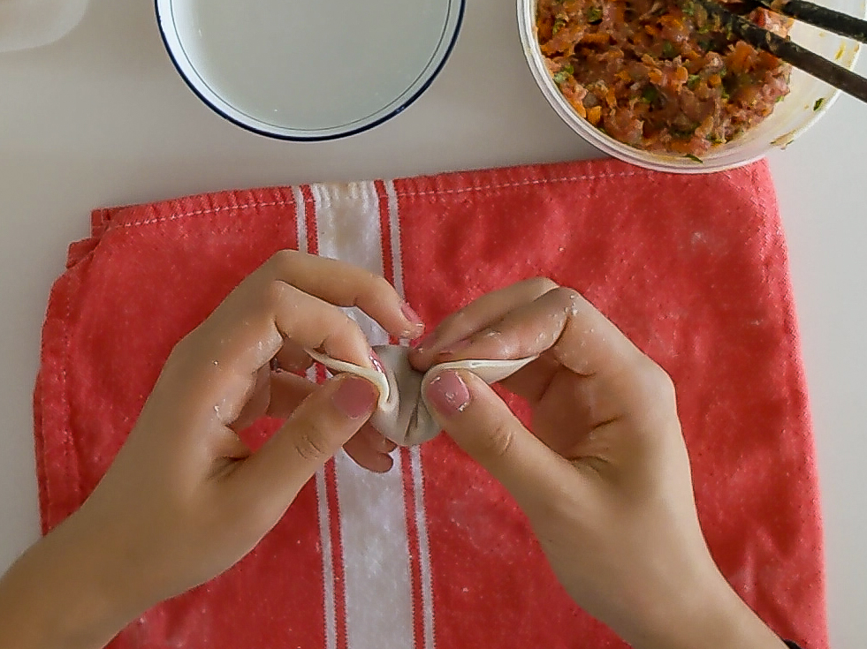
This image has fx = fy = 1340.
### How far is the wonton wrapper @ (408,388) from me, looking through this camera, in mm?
roughly 487 millimeters

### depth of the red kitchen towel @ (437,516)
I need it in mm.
roughly 560 millimeters

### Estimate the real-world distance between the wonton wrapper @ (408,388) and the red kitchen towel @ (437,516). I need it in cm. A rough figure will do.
roughly 9 centimeters

